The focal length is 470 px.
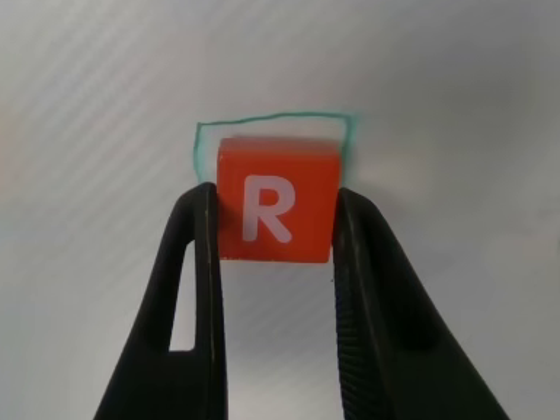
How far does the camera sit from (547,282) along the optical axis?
0.502 ft

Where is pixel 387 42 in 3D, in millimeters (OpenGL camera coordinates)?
(27, 42, -123)

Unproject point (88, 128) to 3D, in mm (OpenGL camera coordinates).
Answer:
(-53, 23, -126)

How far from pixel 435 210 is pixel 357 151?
0.030 meters

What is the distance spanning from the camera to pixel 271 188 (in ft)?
0.374

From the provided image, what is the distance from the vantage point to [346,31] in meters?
0.121

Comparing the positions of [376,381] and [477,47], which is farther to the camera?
[477,47]

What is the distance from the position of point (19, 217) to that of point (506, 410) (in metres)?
0.177

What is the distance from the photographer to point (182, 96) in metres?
0.124

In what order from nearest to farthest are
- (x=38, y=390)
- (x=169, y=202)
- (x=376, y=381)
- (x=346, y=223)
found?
(x=376, y=381), (x=346, y=223), (x=169, y=202), (x=38, y=390)

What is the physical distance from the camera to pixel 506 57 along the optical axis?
126mm

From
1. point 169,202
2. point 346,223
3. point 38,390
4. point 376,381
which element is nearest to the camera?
point 376,381

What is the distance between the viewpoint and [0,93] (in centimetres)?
12.1

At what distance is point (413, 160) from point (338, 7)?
1.80 inches

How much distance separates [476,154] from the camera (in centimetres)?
13.6

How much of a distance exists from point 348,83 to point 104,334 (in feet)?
0.362

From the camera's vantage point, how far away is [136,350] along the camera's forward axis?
0.078 m

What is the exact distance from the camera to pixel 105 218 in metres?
0.136

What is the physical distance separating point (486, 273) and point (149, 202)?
0.344 feet

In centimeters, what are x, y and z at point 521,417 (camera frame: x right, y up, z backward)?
(8.5, -7.4, -17.4)

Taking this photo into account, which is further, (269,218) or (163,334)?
(269,218)

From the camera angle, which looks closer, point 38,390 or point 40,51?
point 40,51

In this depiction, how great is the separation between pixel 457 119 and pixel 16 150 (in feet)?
0.401
